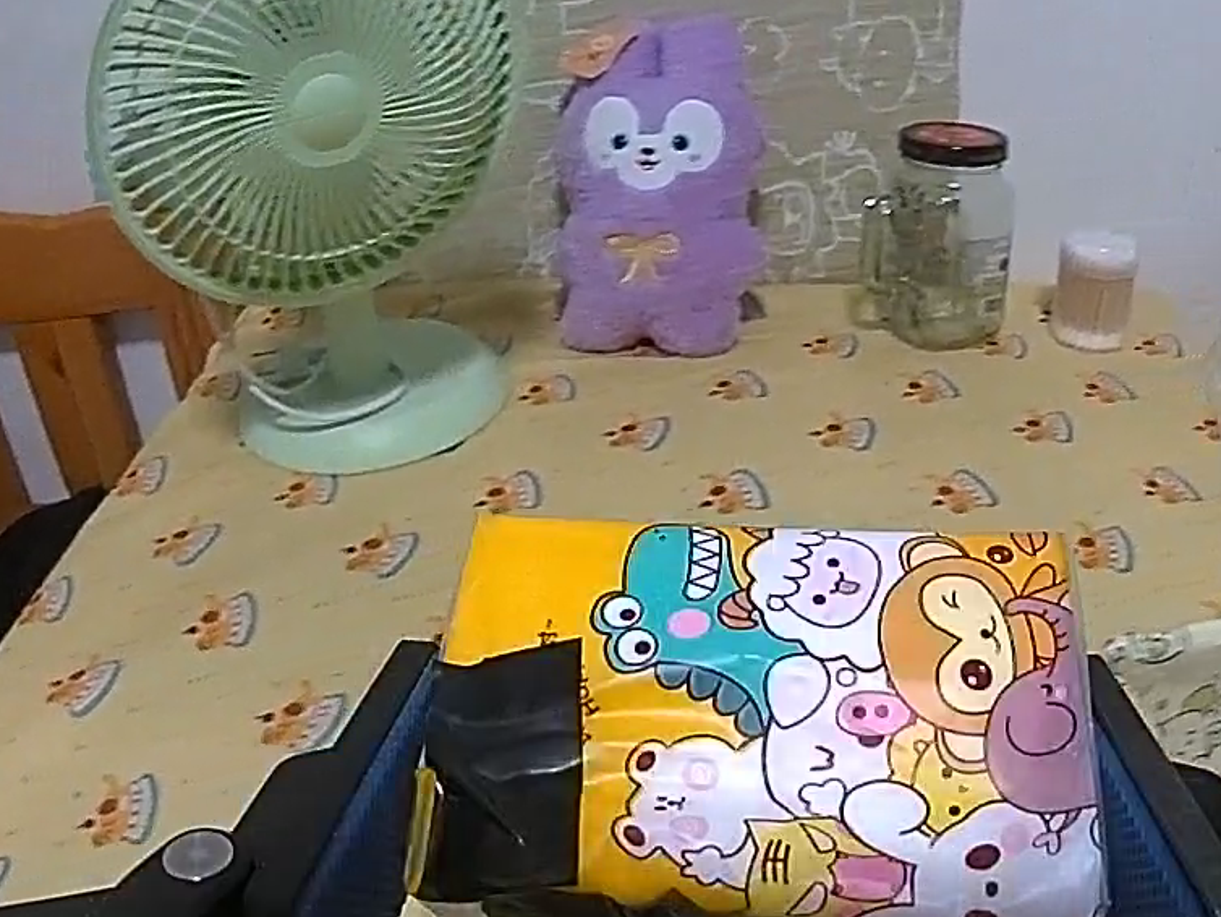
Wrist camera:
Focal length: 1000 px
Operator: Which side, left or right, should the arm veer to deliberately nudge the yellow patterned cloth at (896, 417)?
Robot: right
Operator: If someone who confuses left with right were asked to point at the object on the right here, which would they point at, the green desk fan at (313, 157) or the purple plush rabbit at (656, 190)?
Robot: the green desk fan
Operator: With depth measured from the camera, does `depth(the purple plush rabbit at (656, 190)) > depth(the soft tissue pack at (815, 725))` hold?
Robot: yes
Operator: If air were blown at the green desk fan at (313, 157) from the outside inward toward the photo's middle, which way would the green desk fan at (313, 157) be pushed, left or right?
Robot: right
